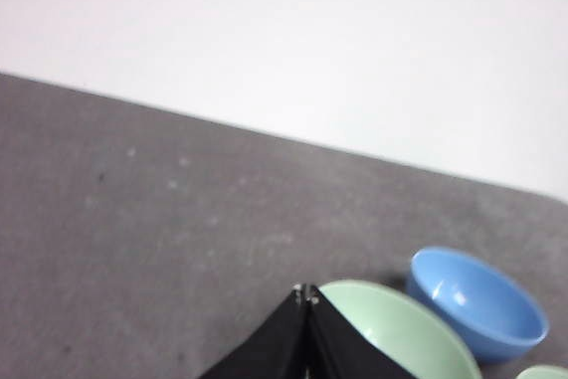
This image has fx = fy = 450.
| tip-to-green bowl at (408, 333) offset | right by 86mm / down by 159mm / forward by 205mm |
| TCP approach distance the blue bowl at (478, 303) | 315mm |
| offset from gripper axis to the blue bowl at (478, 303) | right by 190mm / down by 199mm |
